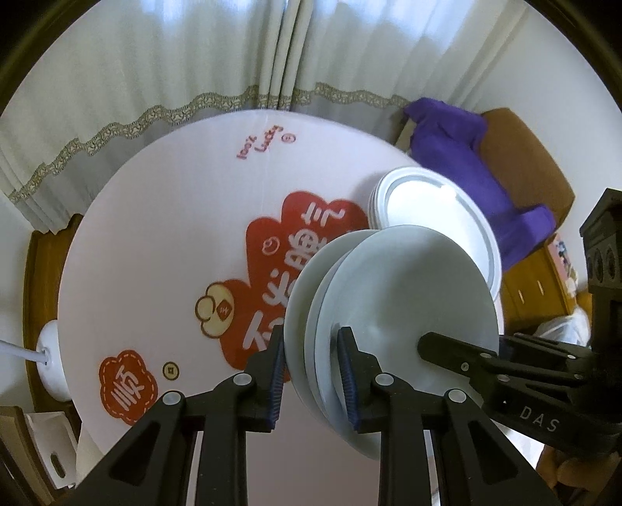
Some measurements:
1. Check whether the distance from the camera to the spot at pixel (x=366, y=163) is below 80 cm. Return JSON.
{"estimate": true}
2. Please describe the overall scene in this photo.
A round, pale table with red printed decorations stands in a room in front of light curtains. Black gripper fingers are around white bowls, with a stack of white plates just behind them. A purple cloth is draped over a brown chair in the background.
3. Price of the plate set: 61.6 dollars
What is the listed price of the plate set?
The listed price of the plate set is 61.6 dollars.
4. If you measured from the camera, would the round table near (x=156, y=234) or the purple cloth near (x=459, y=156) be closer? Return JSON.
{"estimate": "round table"}
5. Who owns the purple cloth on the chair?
The photo can't show who owns the purple cloth.
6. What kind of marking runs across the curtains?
A wavy decorative trim band runs across the light curtains.
